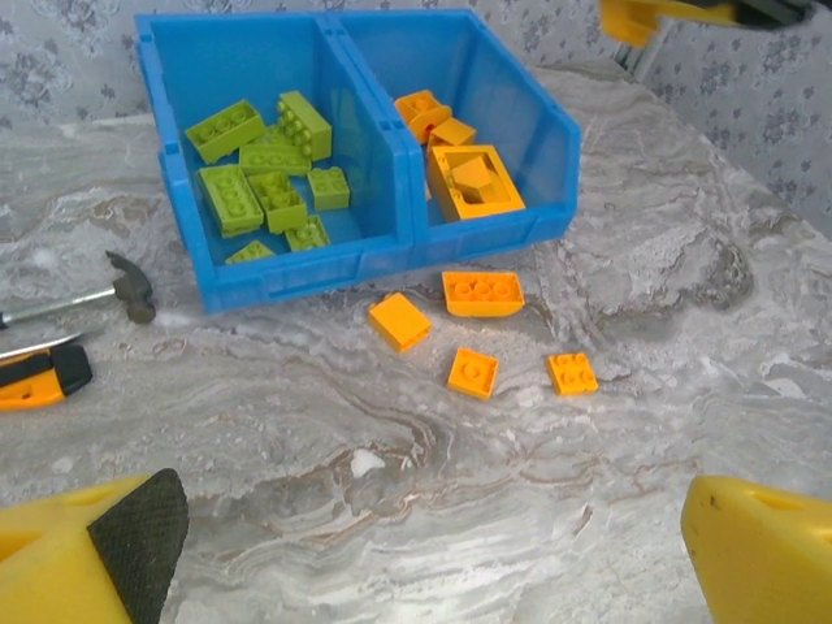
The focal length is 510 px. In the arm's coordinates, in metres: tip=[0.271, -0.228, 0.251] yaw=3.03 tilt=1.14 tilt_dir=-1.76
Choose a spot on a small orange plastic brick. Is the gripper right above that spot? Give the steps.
Small orange plastic brick: pixel (397, 319)
Spot straight below the gripper: below the image
Error right in the image ≈ 0.013 m
Error up in the image ≈ 0.211 m
Image right, in the arm's axes = (cos(yaw), sin(yaw)) = (cos(3.03), sin(3.03)) = (-0.994, 0.111)
Image up, in the arm's axes = (-sin(yaw), cos(yaw)) = (-0.111, -0.994)
Move = error right × image right + error up × image up = 0.013 × (-0.994, 0.111) + 0.211 × (-0.111, -0.994) = (-0.036, -0.208) m
Goal = tip + move = (0.271, -0.228) + (-0.036, -0.208) = (0.235, -0.436) m
Length of the move = √((-0.036)² + (-0.208)²) = 0.211 m
Lined up (within 0.02 m)? 0.211 ≥ 0.02, so no
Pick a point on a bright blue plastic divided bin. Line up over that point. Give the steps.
Bright blue plastic divided bin: pixel (351, 61)
Spot straight below the gripper: below the image
Error right in the image ≈ -0.046 m
Error up in the image ≈ 0.385 m
Image right, in the arm's axes = (cos(yaw), sin(yaw)) = (cos(3.03), sin(3.03)) = (-0.994, 0.111)
Image up, in the arm's axes = (-sin(yaw), cos(yaw)) = (-0.111, -0.994)
Move = error right × image right + error up × image up = -0.046 × (-0.994, 0.111) + 0.385 × (-0.111, -0.994) = (0.003, -0.388) m
Goal = tip + move = (0.271, -0.228) + (0.003, -0.388) = (0.274, -0.616) m
Length of the move = √(0.003² + (-0.388)²) = 0.388 m
Lined up before moving (within 0.02 m)? 0.388 ≥ 0.02, so no
